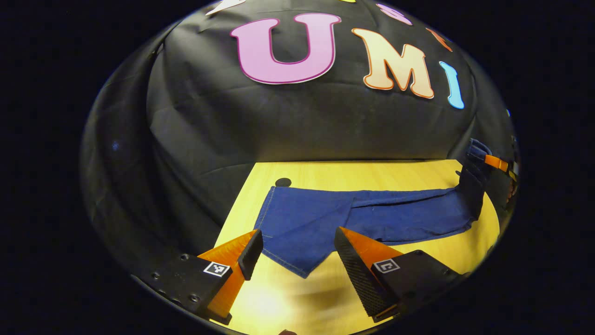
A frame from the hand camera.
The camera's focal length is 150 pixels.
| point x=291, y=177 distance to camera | 52 cm |
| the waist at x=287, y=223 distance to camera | 35 cm |
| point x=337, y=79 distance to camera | 34 cm |
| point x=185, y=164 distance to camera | 53 cm |
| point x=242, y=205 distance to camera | 41 cm |
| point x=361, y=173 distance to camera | 51 cm |
